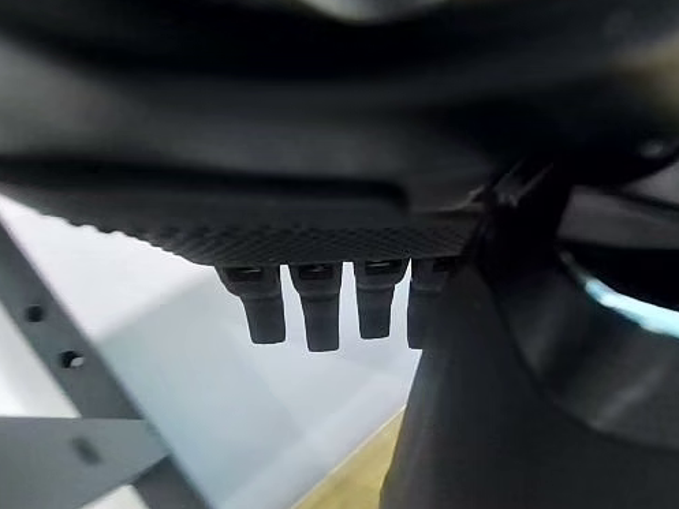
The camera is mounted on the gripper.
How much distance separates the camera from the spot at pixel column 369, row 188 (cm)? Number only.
6.3
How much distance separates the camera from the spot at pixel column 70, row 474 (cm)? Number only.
8.5
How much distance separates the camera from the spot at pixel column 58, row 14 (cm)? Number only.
4.7
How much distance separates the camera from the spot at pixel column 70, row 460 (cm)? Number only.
8.8
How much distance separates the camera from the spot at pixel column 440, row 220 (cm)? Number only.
7.0
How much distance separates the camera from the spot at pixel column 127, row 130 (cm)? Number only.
5.6
